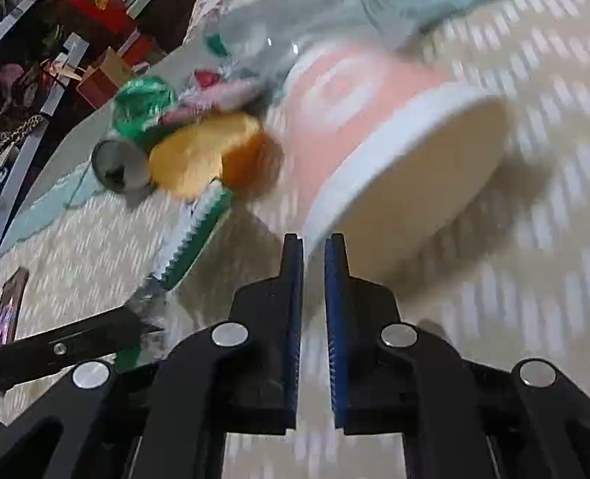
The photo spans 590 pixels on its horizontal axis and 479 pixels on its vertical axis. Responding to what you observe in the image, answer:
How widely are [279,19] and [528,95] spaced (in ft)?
0.491

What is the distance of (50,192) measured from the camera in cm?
58.9

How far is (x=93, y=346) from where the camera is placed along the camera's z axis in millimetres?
181

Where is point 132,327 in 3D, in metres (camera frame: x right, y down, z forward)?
(-0.072, 0.042, 0.189)

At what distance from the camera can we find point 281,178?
9.23 inches

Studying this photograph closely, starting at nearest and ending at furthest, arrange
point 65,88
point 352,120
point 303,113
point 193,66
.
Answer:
point 352,120 < point 303,113 < point 193,66 < point 65,88

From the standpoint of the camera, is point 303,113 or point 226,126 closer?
point 303,113

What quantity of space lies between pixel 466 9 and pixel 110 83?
1676 mm

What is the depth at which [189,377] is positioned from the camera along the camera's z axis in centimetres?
7.3

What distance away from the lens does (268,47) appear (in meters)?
0.270

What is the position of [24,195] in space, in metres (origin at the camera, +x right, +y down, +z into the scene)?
(-0.874, -0.098, 1.242)

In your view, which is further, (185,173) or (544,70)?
(185,173)

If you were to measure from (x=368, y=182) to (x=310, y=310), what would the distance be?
0.073 meters

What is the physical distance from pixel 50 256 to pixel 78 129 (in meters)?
0.375

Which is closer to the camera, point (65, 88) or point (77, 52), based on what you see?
point (65, 88)

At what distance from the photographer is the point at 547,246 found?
125 mm

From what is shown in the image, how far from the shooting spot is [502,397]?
2.76 inches

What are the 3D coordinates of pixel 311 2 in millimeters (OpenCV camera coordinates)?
(8, -120, 202)

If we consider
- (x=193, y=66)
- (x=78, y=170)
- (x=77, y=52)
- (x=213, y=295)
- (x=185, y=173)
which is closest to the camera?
(x=213, y=295)

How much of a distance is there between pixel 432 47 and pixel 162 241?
20.6 centimetres

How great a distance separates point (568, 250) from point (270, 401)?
0.102m

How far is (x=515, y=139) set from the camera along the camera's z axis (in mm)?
149

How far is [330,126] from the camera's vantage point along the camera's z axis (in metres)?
0.143
